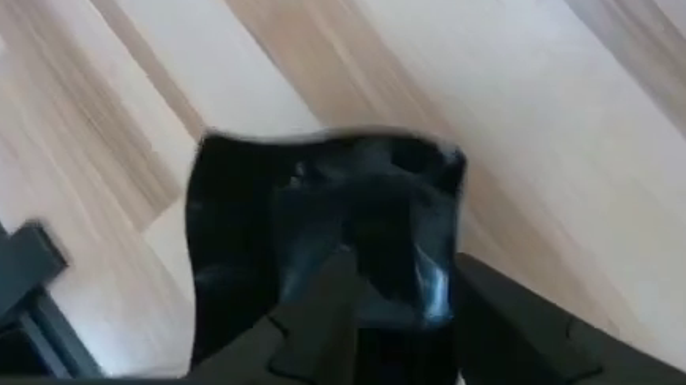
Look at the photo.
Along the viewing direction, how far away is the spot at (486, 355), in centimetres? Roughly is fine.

Roughly 8 centimetres from the viewpoint.

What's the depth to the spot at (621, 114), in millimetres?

166 millimetres or so.

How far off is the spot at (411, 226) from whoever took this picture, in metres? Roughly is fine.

I'd say 0.15 metres.

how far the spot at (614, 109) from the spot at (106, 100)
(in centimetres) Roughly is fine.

Looks like 20 centimetres.

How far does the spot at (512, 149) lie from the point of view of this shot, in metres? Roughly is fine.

Its depth is about 0.18 metres.

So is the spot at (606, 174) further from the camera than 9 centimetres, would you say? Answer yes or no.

Yes

